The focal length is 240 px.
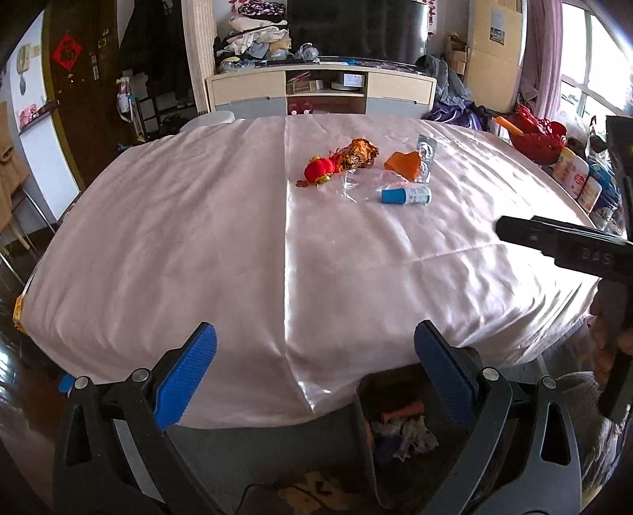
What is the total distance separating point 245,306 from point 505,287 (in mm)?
229

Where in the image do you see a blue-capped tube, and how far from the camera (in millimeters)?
(405,195), 249 millimeters

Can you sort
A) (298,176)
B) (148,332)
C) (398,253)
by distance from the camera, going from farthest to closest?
(298,176), (398,253), (148,332)

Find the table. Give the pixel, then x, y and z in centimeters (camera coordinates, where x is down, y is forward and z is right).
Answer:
(158, 245), at (-1.0, 21.1, -16.2)

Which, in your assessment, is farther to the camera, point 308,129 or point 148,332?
point 308,129

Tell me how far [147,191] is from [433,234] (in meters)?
0.379

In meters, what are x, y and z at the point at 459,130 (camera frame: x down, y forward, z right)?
(-0.322, 0.493, 0.369)

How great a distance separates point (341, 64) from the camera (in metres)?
1.167

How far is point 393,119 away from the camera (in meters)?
0.496

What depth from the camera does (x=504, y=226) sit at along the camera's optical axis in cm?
13.4

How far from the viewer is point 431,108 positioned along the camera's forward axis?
1.321m

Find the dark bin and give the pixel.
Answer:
(400, 432)

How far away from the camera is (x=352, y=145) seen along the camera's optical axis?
0.922 feet

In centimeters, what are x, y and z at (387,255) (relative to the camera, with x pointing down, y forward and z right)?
(0.0, 20.4, 6.0)

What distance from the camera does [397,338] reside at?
158mm

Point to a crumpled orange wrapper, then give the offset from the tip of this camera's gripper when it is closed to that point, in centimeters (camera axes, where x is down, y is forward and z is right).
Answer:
[358, 153], offset (-15.9, 14.7, 5.0)

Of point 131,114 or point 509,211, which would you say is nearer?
point 509,211

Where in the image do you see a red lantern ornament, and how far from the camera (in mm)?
(319, 170), 262 mm

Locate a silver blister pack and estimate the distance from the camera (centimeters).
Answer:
[427,153], 27.0 centimeters

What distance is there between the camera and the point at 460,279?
185mm

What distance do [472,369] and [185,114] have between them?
6.927 feet

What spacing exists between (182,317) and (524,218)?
422mm

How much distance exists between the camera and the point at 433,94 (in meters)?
1.239
